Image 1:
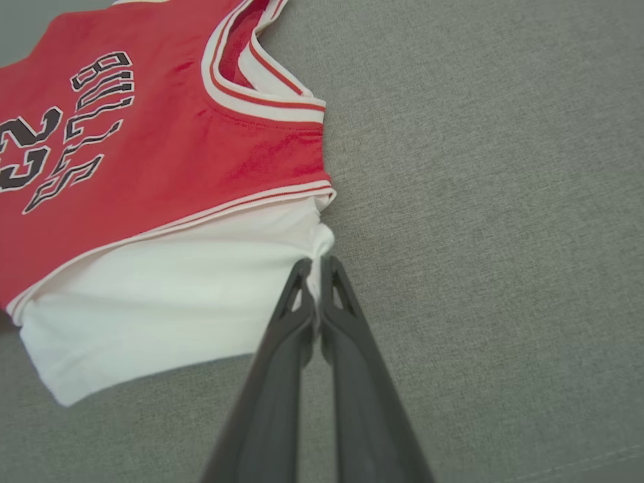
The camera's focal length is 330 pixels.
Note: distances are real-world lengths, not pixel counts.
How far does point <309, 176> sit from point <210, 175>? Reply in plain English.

Point <210, 175> and point <309, 176> sit about 62 mm from each other.

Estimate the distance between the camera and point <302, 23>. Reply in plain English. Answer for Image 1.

The camera sees point <302, 23> at a depth of 254 mm.

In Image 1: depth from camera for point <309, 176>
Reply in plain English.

As far as I can tell, point <309, 176> is 198 mm from the camera.

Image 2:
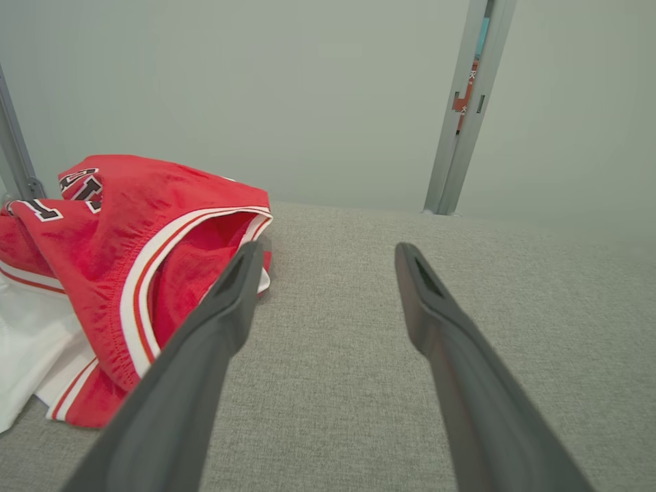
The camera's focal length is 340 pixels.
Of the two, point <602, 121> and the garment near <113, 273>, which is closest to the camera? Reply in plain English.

Point <602, 121> and the garment near <113, 273> differ in depth, and the closer of them is the garment near <113, 273>.

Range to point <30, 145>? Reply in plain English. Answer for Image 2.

The estimated depth of point <30, 145> from the camera is 756 mm.

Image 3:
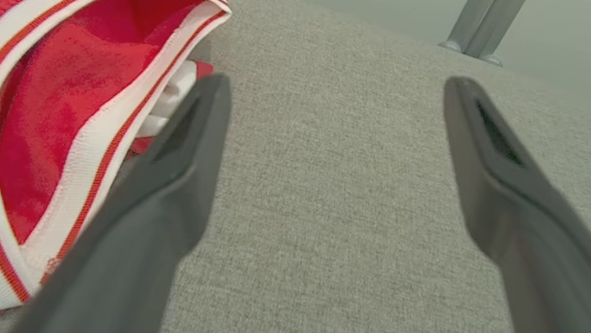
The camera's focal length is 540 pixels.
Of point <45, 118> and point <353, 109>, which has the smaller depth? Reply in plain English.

Out of point <45, 118> and point <353, 109>, closest to the camera is point <45, 118>.

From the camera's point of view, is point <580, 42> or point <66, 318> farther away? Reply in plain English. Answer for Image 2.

Checking point <66, 318> against point <580, 42>, the farther from the camera turns out to be point <580, 42>.

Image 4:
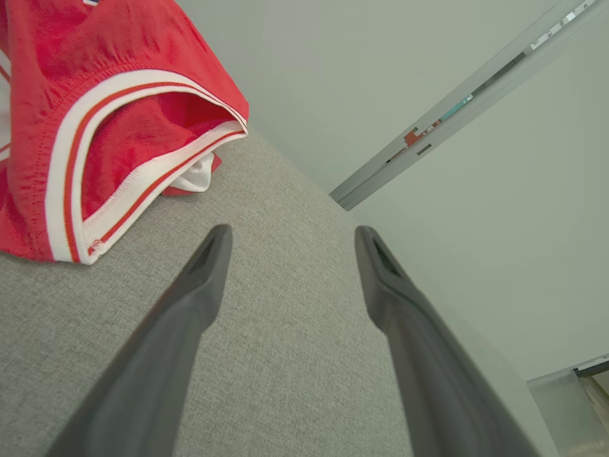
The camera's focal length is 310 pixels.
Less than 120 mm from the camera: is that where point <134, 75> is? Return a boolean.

False

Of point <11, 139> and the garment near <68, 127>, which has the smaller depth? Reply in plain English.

For point <11, 139> versus the garment near <68, 127>, closer to the camera is point <11, 139>.

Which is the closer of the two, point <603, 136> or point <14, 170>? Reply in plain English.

In the depth comparison of point <603, 136> and point <14, 170>, the closer one is point <14, 170>.

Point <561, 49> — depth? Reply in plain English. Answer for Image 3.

The distance from the camera to point <561, 49> is 750 mm.

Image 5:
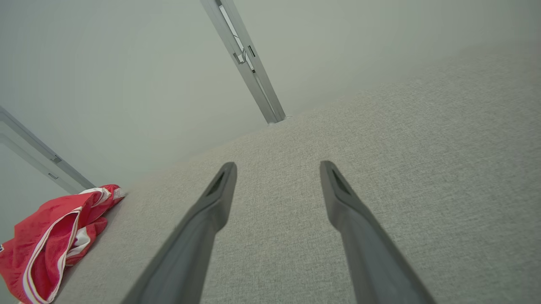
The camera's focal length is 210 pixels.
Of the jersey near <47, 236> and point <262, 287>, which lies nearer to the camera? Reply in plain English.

From the camera's viewpoint, the closer of the jersey near <47, 236> and point <262, 287> is point <262, 287>.

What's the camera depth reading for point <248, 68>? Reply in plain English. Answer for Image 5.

The scene depth at point <248, 68> is 671 mm.

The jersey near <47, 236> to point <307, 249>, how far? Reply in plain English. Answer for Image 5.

The segment joining the jersey near <47, 236> and point <307, 249> has a length of 483 mm.

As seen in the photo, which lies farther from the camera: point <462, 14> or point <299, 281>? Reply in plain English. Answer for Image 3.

Depth comparison of point <462, 14> and point <299, 281>: the farther is point <462, 14>.

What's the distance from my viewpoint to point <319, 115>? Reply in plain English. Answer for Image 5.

From where the picture was taken, point <319, 115> is about 390 mm away.

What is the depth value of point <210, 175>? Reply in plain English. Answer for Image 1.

Along the camera's viewing axis, point <210, 175> is 202 mm out.

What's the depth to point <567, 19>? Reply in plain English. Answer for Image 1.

The camera's distance to point <567, 19> comes out to 221 mm.

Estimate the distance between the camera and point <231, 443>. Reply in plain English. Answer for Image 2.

The estimated depth of point <231, 443> from the camera is 193 mm.

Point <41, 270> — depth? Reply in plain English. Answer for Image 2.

As far as I can tell, point <41, 270> is 222 mm from the camera.

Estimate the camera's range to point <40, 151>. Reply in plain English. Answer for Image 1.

The camera's distance to point <40, 151> comes out to 239 mm.

